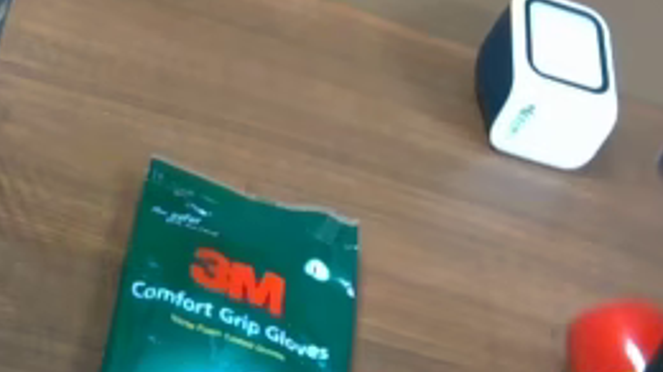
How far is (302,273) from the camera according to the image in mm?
495

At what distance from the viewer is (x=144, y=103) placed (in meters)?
0.566

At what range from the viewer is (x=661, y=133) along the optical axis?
32.54 inches

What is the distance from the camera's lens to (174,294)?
0.440 m

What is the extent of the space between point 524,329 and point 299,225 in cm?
15.9

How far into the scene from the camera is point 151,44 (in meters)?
0.617

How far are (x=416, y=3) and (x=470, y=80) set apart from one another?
0.283ft

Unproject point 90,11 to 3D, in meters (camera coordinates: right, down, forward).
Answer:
(-0.185, -0.135, 0.614)

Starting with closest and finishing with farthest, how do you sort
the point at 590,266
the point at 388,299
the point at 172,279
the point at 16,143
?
1. the point at 172,279
2. the point at 16,143
3. the point at 388,299
4. the point at 590,266

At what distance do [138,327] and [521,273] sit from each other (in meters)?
0.290

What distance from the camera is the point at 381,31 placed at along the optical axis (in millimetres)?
762

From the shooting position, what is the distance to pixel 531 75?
0.675 meters

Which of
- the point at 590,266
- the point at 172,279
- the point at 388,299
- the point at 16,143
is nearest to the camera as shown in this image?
the point at 172,279

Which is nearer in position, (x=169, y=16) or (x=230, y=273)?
(x=230, y=273)

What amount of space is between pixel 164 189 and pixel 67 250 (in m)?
0.073

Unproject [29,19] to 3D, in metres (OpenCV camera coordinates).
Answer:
(-0.222, -0.124, 0.580)

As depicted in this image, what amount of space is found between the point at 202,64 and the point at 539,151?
27.5 cm

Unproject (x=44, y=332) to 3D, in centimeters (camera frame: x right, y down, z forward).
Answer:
(-14.7, 7.6, 40.8)

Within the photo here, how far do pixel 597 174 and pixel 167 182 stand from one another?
1.277 feet

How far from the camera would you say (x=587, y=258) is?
2.118 ft

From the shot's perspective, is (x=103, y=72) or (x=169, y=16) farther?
(x=169, y=16)

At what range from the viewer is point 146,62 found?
0.599 meters
